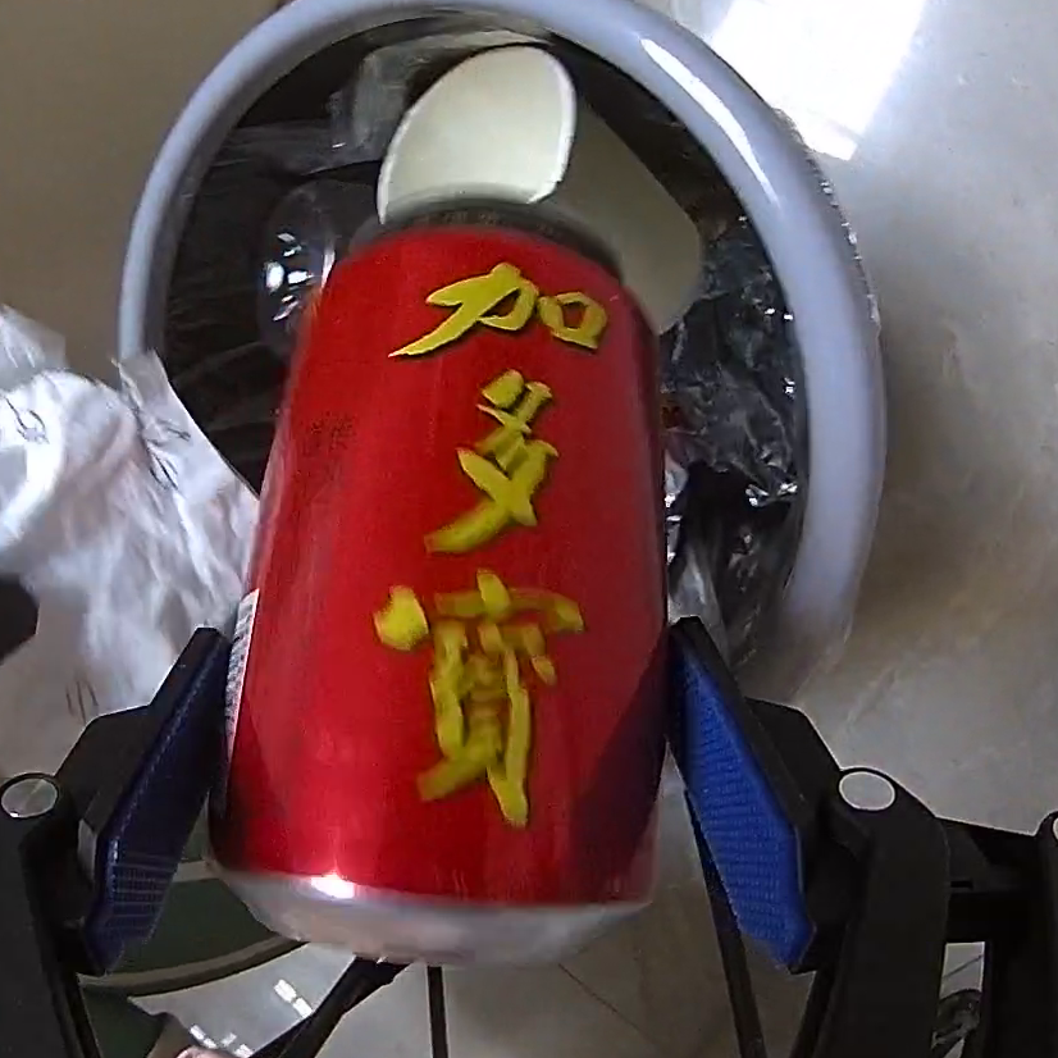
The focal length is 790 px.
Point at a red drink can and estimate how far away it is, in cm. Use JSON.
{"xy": [445, 675], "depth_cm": 8.5}
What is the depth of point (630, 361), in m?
0.115
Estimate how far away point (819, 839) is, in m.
0.067
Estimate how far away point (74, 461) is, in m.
0.161
